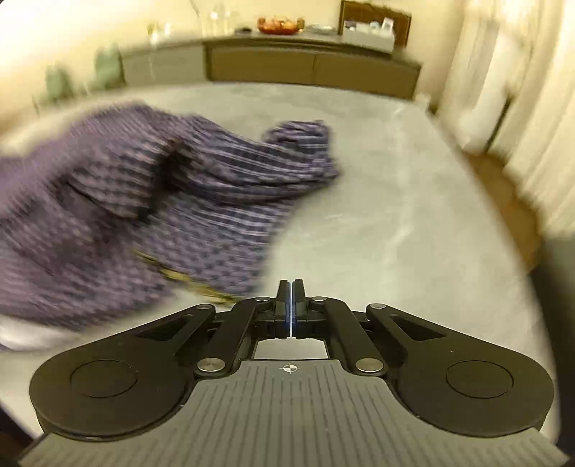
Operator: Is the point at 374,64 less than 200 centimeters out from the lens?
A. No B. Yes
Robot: B.
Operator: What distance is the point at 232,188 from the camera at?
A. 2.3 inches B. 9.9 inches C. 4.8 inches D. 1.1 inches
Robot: B.
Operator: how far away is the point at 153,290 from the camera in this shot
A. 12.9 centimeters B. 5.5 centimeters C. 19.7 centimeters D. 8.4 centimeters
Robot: C.
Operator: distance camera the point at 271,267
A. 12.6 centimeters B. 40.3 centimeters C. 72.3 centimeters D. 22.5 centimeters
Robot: D.
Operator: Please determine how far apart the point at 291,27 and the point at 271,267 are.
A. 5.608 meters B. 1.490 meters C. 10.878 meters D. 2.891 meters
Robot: B.
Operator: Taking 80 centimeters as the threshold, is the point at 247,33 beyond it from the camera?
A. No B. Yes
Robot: B.
